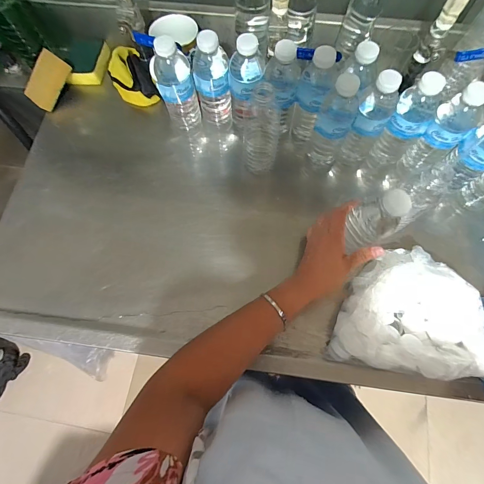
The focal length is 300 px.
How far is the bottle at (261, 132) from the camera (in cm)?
50.2
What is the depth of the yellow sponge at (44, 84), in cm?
60.9
